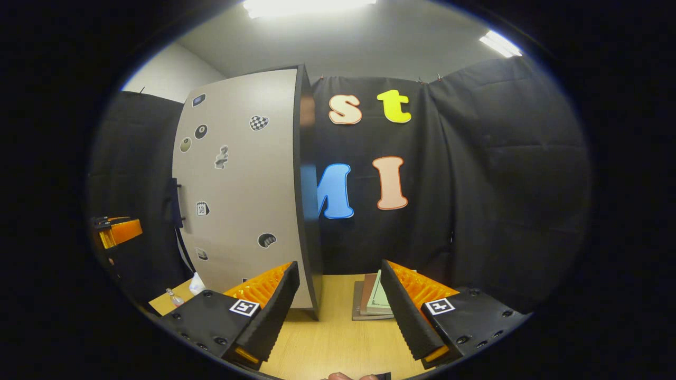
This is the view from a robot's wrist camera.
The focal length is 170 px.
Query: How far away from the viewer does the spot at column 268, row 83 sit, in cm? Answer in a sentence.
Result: From the viewpoint of this photo, the spot at column 268, row 83 is 31.3 cm away.
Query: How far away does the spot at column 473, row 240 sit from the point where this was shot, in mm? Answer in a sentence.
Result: Measured from the camera, the spot at column 473, row 240 is 580 mm away.
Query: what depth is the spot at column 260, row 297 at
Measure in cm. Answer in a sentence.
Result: Along the camera's viewing axis, the spot at column 260, row 297 is 8.2 cm out.
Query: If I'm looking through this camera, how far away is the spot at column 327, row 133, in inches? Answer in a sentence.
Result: Seen from the camera, the spot at column 327, row 133 lies at a depth of 32.4 in.
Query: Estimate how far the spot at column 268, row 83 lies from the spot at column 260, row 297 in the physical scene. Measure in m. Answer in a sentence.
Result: The spot at column 268, row 83 lies at a distance from the spot at column 260, row 297 of about 0.475 m.
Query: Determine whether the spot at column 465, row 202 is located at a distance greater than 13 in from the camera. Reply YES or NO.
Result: YES
